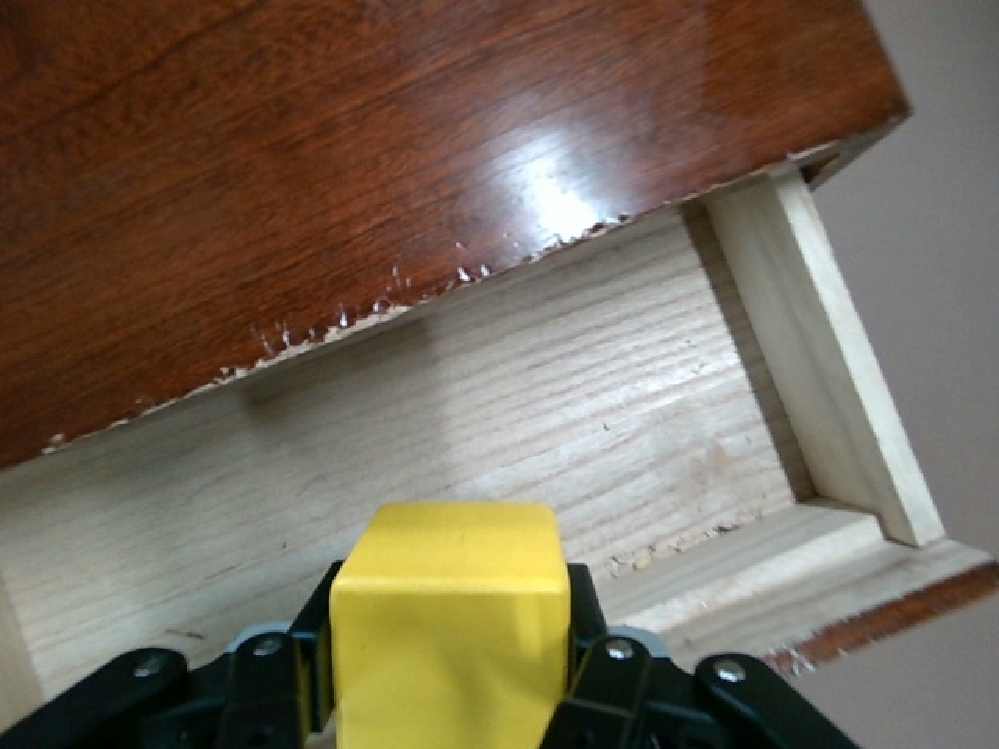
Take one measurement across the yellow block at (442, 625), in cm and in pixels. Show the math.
Physical size ~ 4.6 cm
Edges: (333, 625), (568, 625)
Size in pixels = 568 - 333 = 235 px
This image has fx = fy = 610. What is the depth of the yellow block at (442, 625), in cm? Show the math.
Depth = focal length * physical size / size in pixels = 610 * 4.6 / 235 = 11.9 cm
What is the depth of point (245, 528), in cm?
23.0
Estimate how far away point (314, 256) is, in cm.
15.0
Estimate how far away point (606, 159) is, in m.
0.153
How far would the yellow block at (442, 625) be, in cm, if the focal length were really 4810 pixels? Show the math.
Depth = focal length * physical size / size in pixels = 4810 * 4.6 / 235 = 94.2 cm
